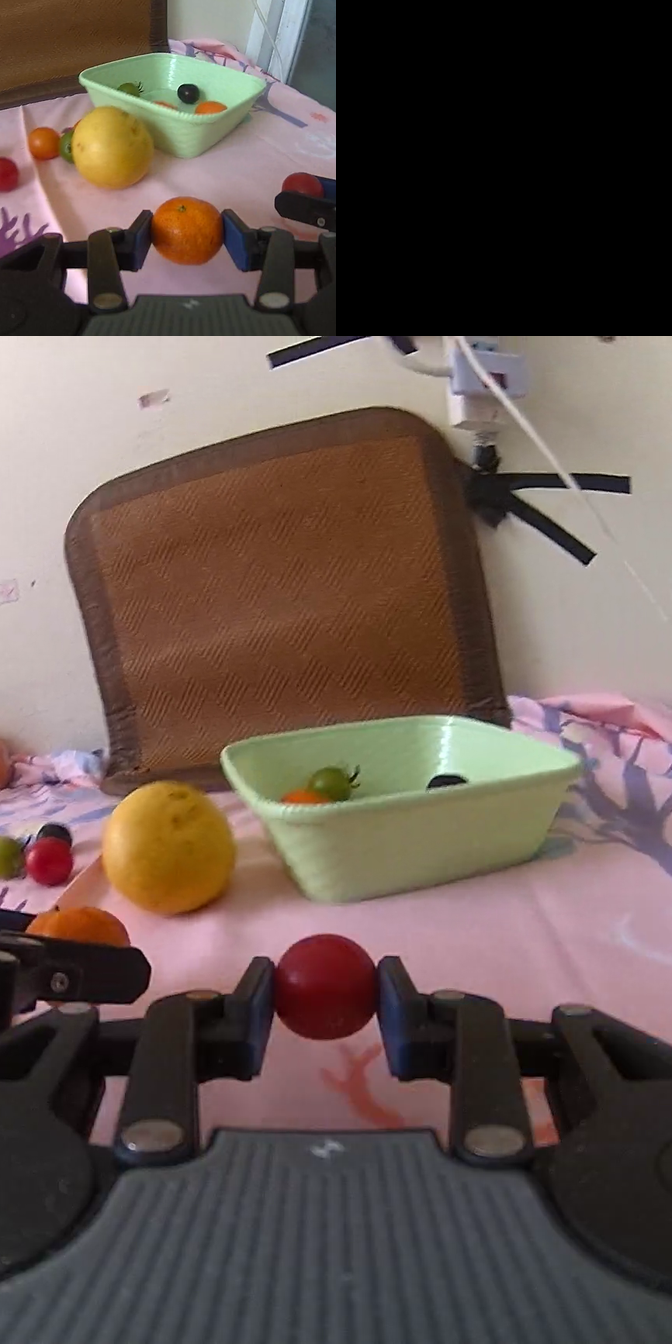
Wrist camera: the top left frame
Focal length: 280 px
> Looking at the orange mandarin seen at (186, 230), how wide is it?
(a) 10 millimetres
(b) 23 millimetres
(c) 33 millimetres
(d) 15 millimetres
c
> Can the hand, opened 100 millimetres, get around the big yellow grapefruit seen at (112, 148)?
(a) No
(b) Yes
b
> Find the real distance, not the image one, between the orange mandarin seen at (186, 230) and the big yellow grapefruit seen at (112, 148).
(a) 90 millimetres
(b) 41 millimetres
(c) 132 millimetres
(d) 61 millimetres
a
